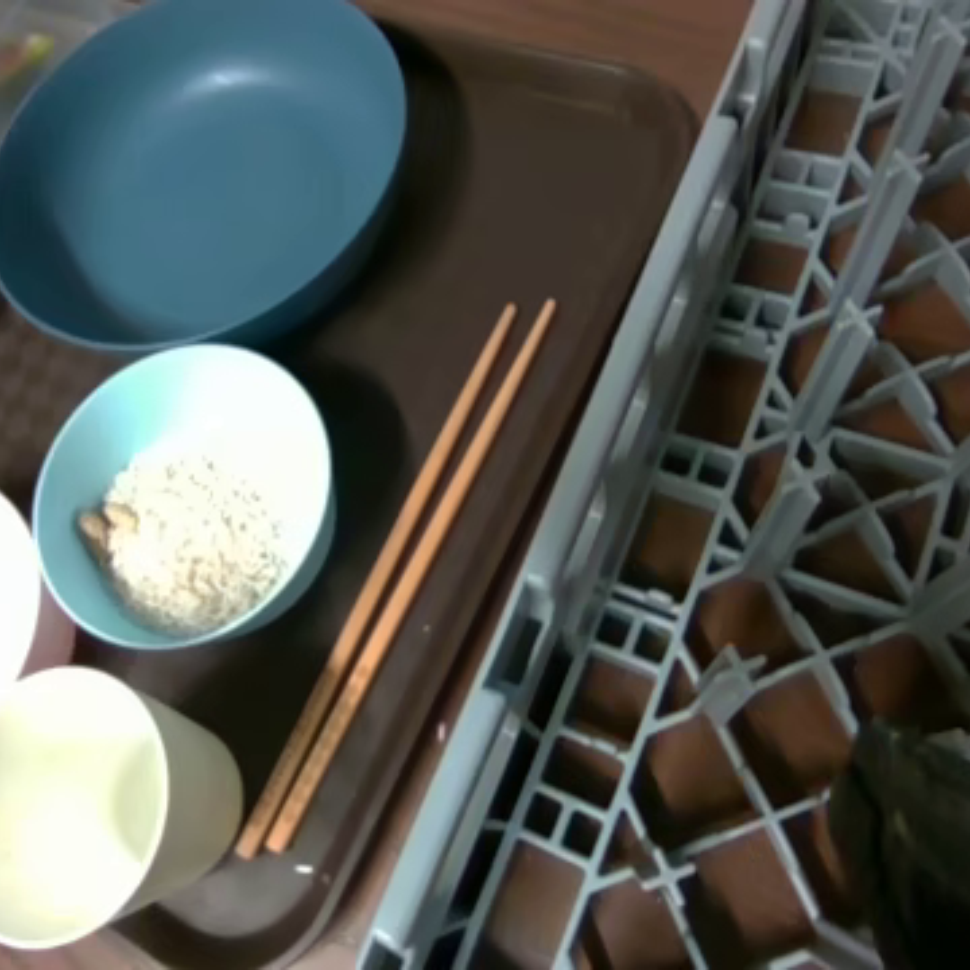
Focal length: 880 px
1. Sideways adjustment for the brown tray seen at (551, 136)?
right by 7 centimetres
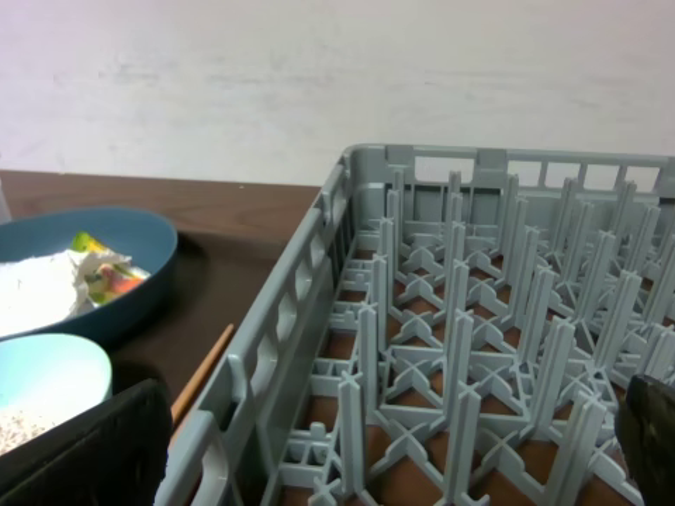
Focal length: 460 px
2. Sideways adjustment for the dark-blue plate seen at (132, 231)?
left by 25 centimetres
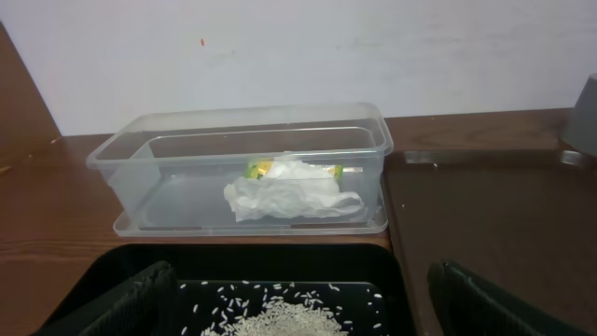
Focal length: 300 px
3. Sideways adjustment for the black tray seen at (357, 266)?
right by 5 centimetres
